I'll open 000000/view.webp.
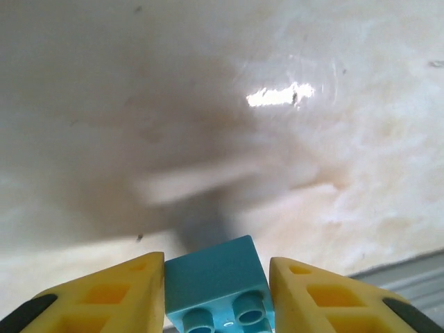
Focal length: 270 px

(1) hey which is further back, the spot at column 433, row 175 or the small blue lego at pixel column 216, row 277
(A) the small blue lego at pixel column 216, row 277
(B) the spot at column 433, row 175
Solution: B
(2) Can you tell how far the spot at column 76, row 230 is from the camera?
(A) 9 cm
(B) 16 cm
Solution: A
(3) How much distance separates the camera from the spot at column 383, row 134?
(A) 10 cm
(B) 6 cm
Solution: A
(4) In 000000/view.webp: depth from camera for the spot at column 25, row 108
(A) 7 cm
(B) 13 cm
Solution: A
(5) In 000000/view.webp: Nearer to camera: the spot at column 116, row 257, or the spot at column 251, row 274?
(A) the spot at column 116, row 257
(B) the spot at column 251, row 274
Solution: B
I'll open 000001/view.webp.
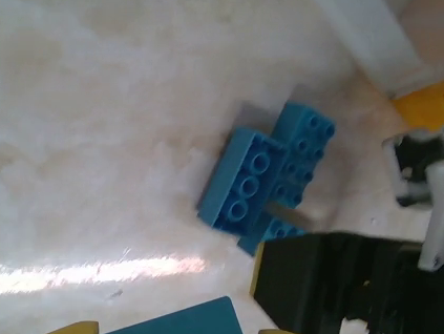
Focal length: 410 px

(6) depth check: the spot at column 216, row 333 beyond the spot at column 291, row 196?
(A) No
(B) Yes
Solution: A
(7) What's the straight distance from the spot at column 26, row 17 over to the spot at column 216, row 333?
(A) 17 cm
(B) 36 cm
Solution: A
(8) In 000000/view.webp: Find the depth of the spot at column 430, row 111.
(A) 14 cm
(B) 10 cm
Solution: B
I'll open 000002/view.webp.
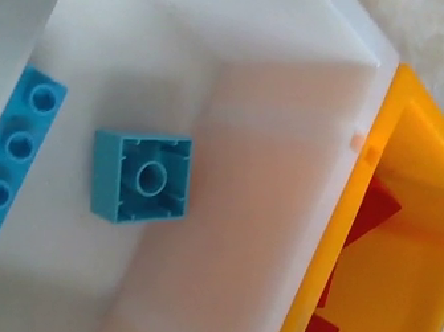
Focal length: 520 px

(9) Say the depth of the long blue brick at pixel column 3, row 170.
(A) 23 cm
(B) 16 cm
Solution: B
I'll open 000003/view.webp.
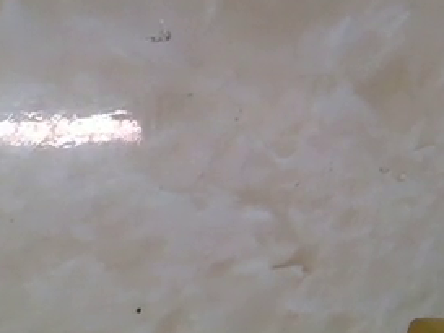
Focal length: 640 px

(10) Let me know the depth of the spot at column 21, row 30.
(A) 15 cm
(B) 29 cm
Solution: A
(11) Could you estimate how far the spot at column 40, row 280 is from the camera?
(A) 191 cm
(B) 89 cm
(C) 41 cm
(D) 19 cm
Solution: D
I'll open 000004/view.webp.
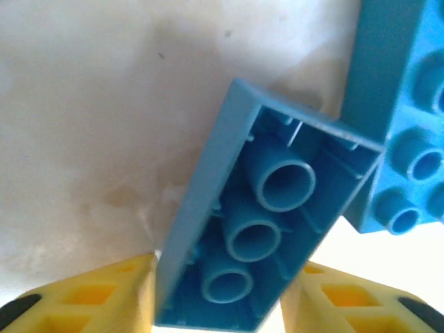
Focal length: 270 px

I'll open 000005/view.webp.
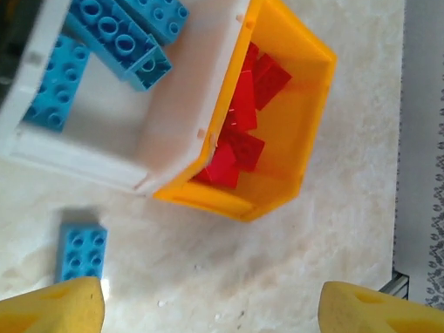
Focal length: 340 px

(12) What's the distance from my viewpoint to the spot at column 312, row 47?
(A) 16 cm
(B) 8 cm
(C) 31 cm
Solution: C
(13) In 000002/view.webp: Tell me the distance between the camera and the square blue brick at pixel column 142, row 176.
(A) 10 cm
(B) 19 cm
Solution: B
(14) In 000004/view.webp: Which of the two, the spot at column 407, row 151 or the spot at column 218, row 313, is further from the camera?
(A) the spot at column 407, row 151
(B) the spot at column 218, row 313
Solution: B
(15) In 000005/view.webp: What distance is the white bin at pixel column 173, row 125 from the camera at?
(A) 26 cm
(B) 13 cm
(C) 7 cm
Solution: A
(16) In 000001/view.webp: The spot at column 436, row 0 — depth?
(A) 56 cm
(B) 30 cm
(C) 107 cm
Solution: B
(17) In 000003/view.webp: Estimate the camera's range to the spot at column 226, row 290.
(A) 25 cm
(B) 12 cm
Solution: A
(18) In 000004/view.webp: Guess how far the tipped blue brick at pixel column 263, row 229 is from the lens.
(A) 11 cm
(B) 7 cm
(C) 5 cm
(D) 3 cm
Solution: B
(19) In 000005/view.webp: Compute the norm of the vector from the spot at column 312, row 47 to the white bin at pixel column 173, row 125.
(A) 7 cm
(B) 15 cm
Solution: B
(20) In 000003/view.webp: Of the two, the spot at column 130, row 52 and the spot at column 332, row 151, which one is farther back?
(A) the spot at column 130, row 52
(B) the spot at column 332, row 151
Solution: B
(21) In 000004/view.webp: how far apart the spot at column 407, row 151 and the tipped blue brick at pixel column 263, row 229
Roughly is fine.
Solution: 4 cm.
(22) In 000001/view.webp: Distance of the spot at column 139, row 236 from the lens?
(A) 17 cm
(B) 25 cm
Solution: B
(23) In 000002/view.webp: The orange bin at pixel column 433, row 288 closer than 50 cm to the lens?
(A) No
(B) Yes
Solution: B
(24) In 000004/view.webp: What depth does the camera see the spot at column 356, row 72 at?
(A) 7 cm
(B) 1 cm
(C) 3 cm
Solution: A
